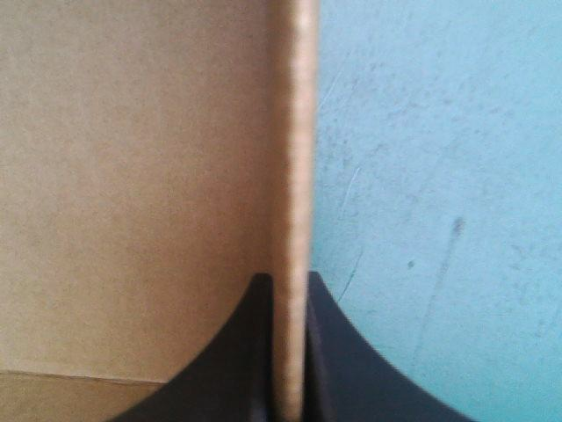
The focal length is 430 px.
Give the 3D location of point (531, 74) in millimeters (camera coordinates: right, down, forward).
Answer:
(152, -70, 265)

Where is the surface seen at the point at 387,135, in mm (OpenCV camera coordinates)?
(66, -34, 267)

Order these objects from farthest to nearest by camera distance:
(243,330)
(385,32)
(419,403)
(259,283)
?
(385,32), (259,283), (243,330), (419,403)

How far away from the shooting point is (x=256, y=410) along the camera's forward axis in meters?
0.062

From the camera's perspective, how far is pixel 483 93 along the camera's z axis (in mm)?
266

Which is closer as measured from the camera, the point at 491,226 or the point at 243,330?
the point at 243,330

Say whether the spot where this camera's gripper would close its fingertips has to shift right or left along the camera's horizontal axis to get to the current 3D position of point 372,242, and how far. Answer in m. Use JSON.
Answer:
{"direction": "right", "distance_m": 0.056}

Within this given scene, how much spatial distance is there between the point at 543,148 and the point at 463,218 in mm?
65

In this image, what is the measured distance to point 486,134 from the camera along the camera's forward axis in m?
0.267

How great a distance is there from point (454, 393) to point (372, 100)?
0.625 feet

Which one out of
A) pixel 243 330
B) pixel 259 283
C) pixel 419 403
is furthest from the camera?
pixel 259 283

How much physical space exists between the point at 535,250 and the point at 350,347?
23.9 cm

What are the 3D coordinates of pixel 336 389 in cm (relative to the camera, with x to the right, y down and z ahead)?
(0.9, 3.1, 6.8)

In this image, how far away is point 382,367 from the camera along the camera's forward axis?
0.075m

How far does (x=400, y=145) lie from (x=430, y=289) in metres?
0.092

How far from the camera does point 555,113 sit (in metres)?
0.267

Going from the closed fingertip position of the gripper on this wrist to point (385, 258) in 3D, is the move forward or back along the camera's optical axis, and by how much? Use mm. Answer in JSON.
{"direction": "forward", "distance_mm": 149}

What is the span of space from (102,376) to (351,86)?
0.657ft

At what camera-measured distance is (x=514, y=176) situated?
0.269m

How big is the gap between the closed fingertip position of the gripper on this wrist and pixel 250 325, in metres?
0.034

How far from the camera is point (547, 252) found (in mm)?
272

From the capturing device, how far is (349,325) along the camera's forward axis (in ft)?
0.291

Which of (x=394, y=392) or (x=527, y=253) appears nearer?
(x=394, y=392)

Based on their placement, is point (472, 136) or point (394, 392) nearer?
point (394, 392)

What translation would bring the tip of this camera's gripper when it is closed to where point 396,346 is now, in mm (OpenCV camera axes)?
(72, 66, 152)

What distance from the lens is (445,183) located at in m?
0.269

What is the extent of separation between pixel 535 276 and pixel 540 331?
3.5cm
